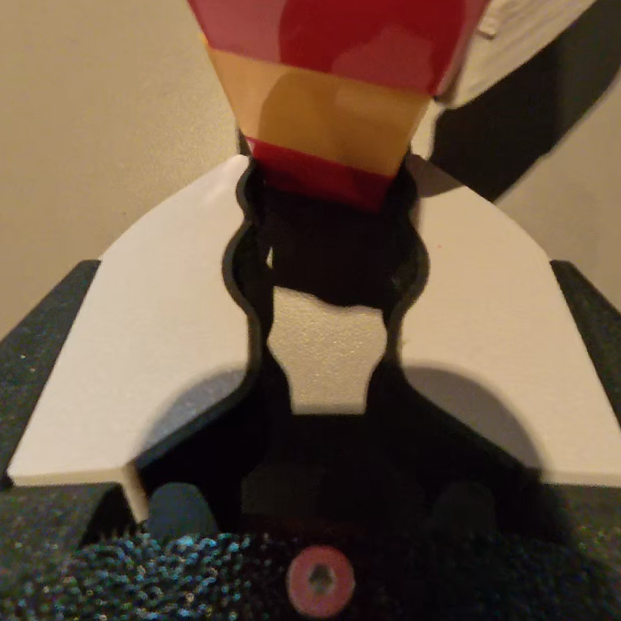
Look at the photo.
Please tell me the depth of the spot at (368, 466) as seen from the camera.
It's about 0.141 metres away.
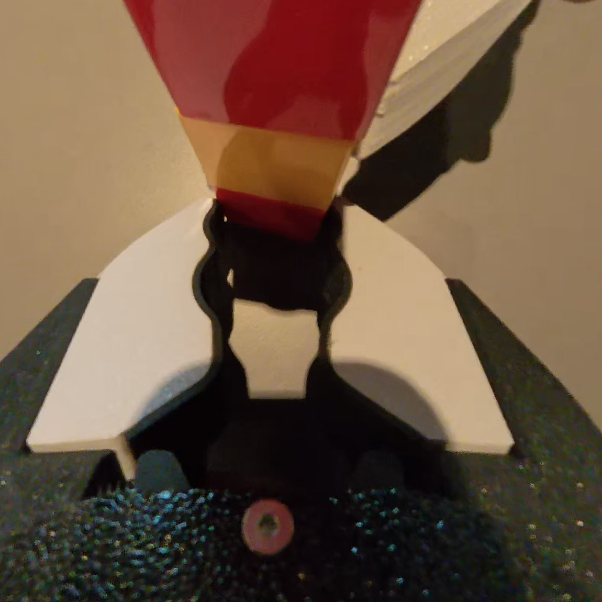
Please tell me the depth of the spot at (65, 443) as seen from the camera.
It's about 0.064 metres away.
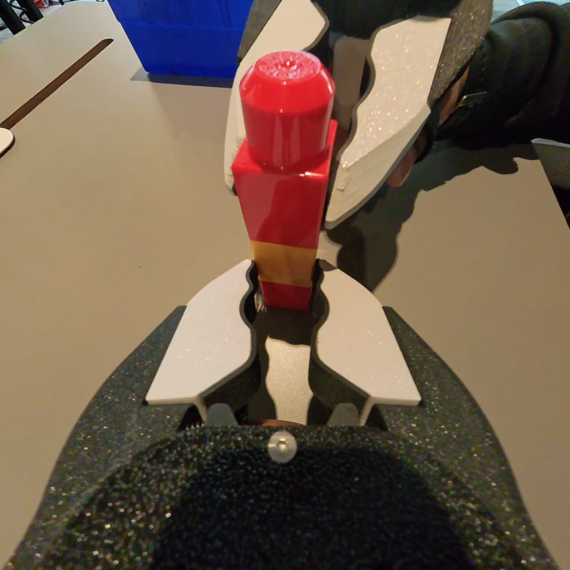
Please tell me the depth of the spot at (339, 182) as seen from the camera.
It's about 0.089 metres away.
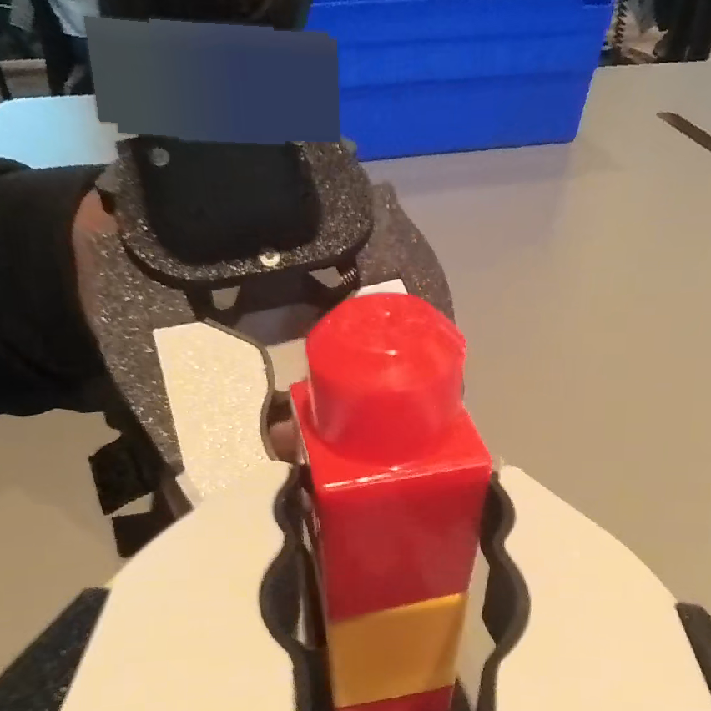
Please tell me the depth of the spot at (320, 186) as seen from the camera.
It's about 0.214 metres away.
